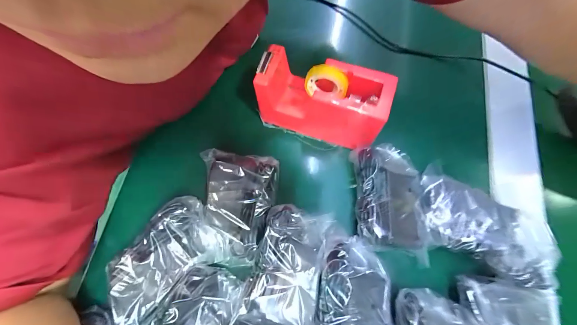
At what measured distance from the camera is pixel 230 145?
0.29m

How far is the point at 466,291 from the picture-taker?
20.5 cm

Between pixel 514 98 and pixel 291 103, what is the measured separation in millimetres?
283

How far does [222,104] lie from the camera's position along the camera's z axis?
298 millimetres

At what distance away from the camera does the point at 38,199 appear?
0.571 ft

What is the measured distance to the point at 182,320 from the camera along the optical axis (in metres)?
0.20

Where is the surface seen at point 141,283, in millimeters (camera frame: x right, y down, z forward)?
(-128, 106, 213)

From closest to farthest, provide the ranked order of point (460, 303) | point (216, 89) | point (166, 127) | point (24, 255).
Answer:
point (24, 255)
point (460, 303)
point (166, 127)
point (216, 89)

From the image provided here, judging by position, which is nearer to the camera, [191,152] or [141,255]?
[141,255]

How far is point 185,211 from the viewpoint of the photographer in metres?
0.23

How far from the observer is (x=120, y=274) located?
0.22 metres

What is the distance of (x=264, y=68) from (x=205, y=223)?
15.7cm

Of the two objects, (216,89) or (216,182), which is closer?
(216,182)

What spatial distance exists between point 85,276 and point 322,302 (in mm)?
236

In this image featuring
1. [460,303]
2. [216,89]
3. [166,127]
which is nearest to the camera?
[460,303]

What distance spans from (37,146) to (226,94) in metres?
0.18

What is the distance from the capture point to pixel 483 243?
0.693 feet

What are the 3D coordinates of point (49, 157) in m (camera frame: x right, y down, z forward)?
(-0.164, -0.004, 0.167)

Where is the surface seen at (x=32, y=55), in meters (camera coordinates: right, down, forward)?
(-0.149, -0.062, 0.142)

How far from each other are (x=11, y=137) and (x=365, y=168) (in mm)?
254

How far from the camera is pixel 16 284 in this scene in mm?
182

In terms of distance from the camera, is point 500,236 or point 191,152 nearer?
point 500,236

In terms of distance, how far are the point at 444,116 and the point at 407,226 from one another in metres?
0.18
